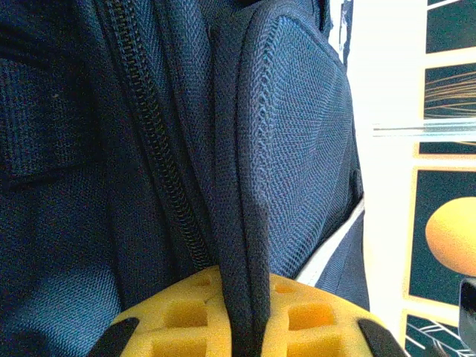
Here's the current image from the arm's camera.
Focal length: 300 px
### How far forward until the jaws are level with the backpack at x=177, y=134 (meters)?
0.016 meters

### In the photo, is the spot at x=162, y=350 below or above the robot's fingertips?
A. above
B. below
B

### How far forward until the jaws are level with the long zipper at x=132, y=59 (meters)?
0.019 meters

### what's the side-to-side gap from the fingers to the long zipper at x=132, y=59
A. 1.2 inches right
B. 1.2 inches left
B

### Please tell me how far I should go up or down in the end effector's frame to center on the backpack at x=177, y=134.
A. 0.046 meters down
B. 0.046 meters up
B

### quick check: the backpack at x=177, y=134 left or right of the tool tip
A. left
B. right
A

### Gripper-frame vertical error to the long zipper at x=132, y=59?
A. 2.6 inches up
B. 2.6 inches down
A

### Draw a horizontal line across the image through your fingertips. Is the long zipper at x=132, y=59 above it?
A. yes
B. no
A

